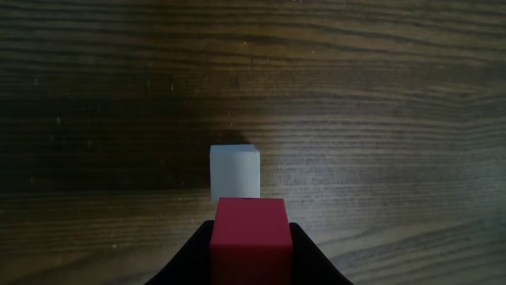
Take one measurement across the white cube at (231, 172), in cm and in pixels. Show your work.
Physical size: about 2.6 cm
Opposite edges: (209, 173), (259, 172)
Size in pixels = sqrt((259 - 209)^2 + (173 - 172)^2) = 50 px
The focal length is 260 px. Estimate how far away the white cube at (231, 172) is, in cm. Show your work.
Distance from the camera = focal length * physical size / size in pixels = 260 * 2.6 / 50 = 13.5 cm
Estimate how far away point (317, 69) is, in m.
0.157
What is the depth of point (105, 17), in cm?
13.9
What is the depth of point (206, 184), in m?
0.157
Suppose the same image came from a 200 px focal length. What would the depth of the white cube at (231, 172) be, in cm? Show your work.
Distance from the camera = focal length * physical size / size in pixels = 200 * 2.6 / 50 = 10.4 cm
